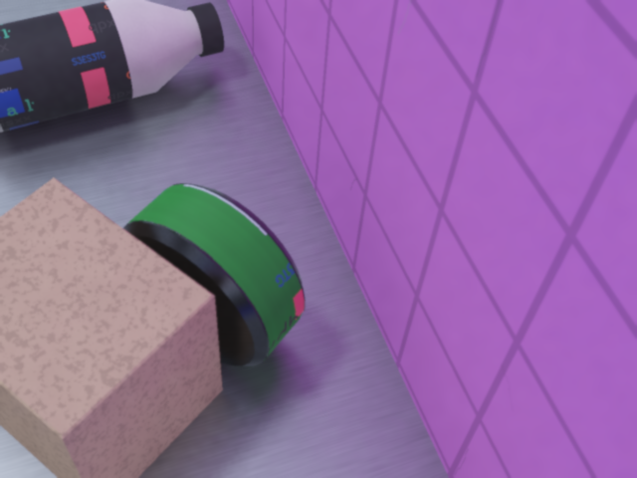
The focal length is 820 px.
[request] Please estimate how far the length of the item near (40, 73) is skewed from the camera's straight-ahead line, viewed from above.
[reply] 61 deg
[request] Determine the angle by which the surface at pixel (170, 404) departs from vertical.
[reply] 0 deg
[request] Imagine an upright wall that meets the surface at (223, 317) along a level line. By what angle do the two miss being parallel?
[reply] 0 deg
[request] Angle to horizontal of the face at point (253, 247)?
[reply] 29 deg
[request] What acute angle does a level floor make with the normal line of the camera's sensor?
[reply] 53 deg
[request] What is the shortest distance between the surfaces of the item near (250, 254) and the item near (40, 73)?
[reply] 11 centimetres
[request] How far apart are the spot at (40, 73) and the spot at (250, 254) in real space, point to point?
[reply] 19 centimetres
